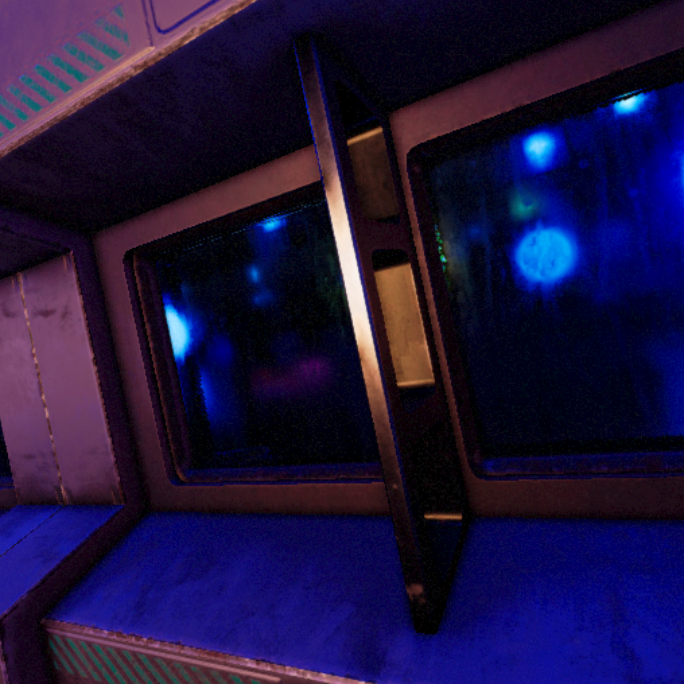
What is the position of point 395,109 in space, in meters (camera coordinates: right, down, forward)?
(0.18, -0.78, 1.38)

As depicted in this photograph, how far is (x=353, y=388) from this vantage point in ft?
5.94

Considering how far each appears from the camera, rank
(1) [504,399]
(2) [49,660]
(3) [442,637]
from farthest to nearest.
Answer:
(2) [49,660]
(1) [504,399]
(3) [442,637]

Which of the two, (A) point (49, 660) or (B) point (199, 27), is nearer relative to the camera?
(B) point (199, 27)

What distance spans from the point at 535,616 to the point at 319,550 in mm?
721

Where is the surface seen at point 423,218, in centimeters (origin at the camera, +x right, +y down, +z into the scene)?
(29, -44, 148)

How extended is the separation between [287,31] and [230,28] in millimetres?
143

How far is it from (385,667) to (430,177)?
1493mm

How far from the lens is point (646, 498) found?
126 centimetres

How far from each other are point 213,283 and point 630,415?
5.73 ft

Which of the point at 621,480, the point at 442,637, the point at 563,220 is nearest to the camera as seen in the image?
the point at 442,637

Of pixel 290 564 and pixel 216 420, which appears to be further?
pixel 216 420

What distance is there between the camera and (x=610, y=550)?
1227mm

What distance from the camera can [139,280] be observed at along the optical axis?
6.89ft

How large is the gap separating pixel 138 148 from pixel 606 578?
1936 millimetres

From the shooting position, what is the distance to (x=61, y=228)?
1962 millimetres

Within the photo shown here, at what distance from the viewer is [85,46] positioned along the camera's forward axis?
47.7 inches

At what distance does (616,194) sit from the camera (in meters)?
1.32

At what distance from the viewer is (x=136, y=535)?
2.03 m

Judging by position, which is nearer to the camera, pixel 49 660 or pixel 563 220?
pixel 563 220

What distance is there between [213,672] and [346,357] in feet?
3.58

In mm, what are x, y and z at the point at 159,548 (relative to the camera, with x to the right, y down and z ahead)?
(-767, 860, 1886)

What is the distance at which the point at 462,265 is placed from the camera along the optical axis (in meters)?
1.55
